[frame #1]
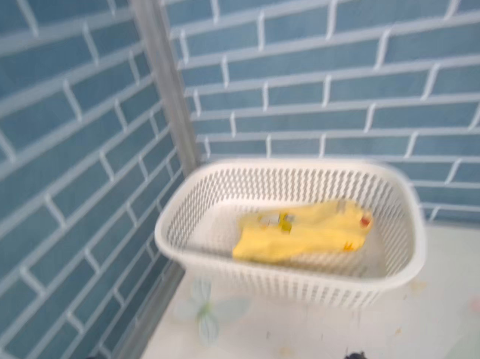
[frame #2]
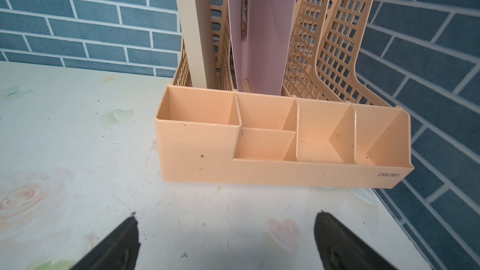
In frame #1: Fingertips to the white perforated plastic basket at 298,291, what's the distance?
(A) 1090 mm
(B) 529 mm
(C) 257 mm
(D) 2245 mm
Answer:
(C) 257 mm
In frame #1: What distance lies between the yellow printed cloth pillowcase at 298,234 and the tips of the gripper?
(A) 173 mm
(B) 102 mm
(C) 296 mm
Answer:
(C) 296 mm
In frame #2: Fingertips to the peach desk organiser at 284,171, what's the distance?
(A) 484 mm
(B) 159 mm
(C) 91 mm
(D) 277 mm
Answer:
(B) 159 mm
